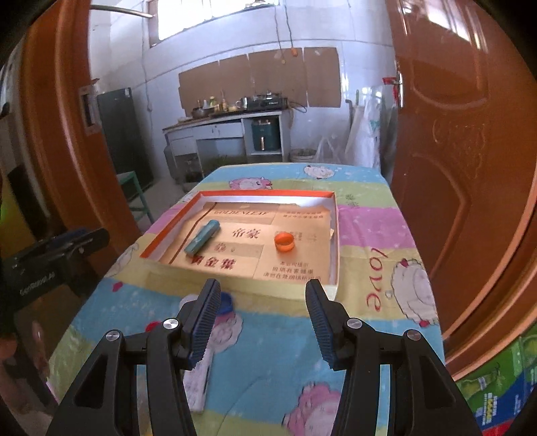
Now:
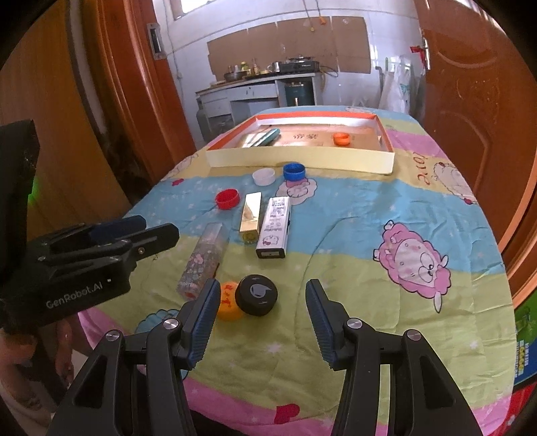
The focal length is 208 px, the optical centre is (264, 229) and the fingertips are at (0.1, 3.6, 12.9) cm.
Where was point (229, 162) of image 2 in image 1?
[162, 273]
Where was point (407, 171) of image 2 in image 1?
[356, 292]
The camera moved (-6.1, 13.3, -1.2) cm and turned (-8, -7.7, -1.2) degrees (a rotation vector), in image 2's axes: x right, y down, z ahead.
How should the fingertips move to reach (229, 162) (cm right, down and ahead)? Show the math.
Match in image 1: (162, 273)
Lens distortion: too large to triangulate
Depth by eye ≈ 33.0 cm
Right of the camera ≈ -5.9 cm
Down from the camera ≈ -11.1 cm
From the fingertips = (right, down, depth) − fingertips = (-5.9, -11.1, 33.0) − (0.1, 3.6, 12.9) = (-6.0, -14.7, 20.1) cm
Between the fingers? no
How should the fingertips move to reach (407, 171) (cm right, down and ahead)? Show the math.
Match in image 1: (356, 292)
Lens distortion: too large to triangulate
Depth by eye ≈ 24.1 cm
Right of the camera ≈ 20.8 cm
Down from the camera ≈ -8.5 cm
From the fingertips = (right, down, depth) − fingertips = (20.8, -8.5, 24.1) − (0.1, 3.6, 12.9) = (20.7, -12.1, 11.2) cm
Between the fingers? no
